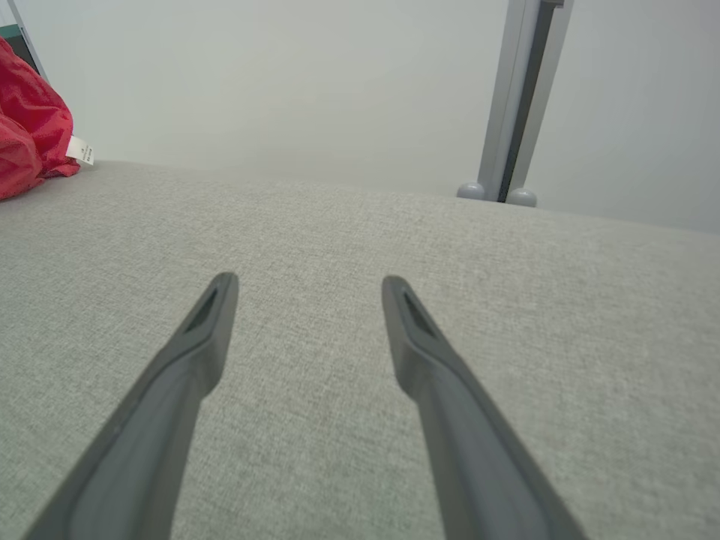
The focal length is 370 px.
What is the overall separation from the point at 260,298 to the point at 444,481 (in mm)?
151

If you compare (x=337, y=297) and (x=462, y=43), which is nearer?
(x=337, y=297)

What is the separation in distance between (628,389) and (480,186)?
1.501 feet

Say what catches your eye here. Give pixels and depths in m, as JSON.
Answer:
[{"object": "grey post", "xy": [514, 98], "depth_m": 0.503}]

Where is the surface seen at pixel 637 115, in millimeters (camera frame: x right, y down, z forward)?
(330, -185, 464)

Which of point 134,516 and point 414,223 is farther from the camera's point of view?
point 414,223

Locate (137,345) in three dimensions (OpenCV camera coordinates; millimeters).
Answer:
(-113, 38, 173)

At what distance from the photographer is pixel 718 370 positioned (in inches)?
6.58

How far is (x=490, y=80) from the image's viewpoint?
494 mm

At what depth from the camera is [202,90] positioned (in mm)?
648

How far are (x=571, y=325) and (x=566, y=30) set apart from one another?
0.42 meters

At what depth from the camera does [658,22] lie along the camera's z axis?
405 millimetres

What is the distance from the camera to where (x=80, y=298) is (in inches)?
7.93

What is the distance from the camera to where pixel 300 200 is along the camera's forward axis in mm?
311

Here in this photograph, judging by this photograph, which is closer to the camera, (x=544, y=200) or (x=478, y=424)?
(x=478, y=424)

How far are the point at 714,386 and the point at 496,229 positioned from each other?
139 millimetres

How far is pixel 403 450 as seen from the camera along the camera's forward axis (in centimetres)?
13.6

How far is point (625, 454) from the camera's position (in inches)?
5.40
